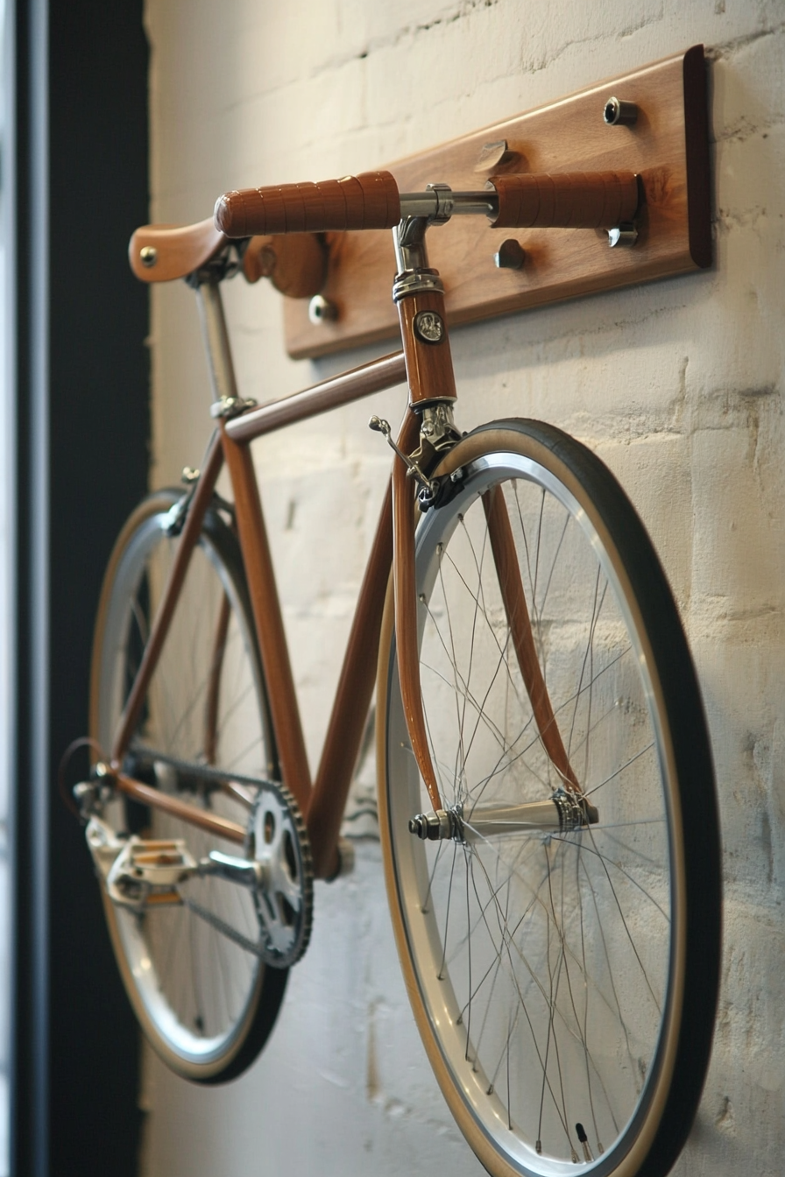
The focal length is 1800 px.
Operator: In the actual world, the wooden mounting board at pixel [546, 250] is how far from the leather handlebar grip at pixel [312, 207], in centimetres?
Robot: 25cm
Operator: In three-dimensional space, how far apart are the spot at pixel [317, 984] and the front fork at pixel [413, 466], in centimetres?
Robot: 72cm
Operator: Do you think the black tire at pixel [175, 943] or the front fork is closer to the camera?
Robot: The front fork
Operator: depth from camera for the wooden mounting board
[centimetres]
Robot: 163cm
Operator: Which is further off, the spot at pixel [317, 984] or the spot at pixel [671, 154]?
Robot: The spot at pixel [317, 984]
Operator: how far is it the spot at pixel [671, 154] to the black tire at pixel [175, 943]
[centimetres]
Robot: 125cm
